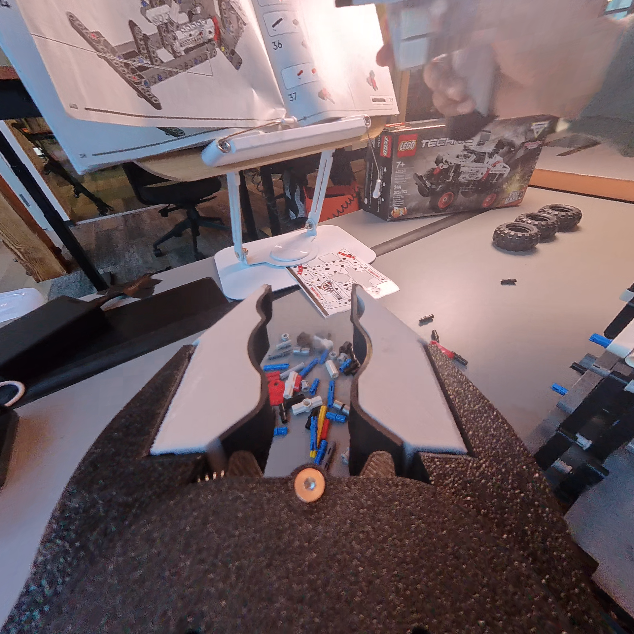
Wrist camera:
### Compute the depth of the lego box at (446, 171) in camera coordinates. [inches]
17.9 in.

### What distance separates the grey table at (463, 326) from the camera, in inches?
10.8 in.

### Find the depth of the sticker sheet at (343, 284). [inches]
13.5 in.

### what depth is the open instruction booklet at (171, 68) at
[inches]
8.0 in.

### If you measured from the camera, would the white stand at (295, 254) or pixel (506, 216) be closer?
The white stand at (295, 254).

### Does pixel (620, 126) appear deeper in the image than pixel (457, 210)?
No.

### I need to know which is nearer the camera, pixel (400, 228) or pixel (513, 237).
Pixel (513, 237).

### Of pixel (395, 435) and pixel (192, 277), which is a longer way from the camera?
Pixel (192, 277).

